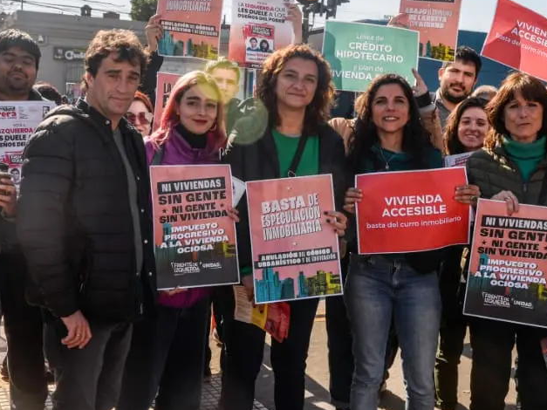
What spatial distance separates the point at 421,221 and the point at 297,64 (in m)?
0.99

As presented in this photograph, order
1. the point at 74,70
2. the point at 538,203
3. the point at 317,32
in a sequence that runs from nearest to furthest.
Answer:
the point at 538,203
the point at 317,32
the point at 74,70

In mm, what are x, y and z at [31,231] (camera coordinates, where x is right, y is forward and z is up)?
(-902, 2703, -98)

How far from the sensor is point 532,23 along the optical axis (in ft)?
17.5

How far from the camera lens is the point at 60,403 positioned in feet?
9.64

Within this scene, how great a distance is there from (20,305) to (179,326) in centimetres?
94

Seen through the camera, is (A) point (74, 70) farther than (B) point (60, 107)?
Yes

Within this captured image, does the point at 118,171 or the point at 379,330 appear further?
the point at 379,330

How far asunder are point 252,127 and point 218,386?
221 centimetres

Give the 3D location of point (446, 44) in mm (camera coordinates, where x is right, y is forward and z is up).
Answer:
(1514, 6240, 1405)

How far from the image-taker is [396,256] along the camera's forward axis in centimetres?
362

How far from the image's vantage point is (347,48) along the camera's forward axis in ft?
18.0

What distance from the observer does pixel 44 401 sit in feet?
13.7

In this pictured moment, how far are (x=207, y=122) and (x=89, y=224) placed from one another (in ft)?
2.96

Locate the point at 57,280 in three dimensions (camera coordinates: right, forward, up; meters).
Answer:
(-0.82, 2.75, -0.28)

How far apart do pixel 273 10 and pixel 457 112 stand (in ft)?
6.37

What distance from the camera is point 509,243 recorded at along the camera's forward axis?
3511 mm

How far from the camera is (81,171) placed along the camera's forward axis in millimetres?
2818

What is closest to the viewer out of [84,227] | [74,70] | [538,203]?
[84,227]

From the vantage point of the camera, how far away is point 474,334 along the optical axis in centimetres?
369

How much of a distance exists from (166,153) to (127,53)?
0.59 m

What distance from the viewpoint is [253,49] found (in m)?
5.61

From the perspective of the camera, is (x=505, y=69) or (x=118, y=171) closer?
(x=118, y=171)
